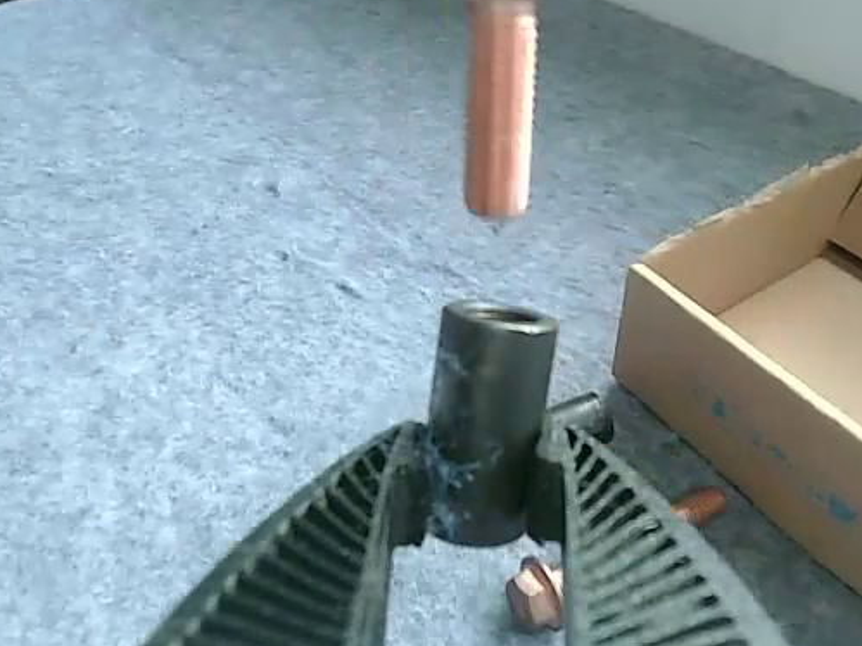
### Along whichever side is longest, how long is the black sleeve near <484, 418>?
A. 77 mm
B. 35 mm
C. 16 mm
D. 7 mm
B

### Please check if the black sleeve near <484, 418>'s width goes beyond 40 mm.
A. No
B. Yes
A

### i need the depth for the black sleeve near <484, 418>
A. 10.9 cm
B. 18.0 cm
A

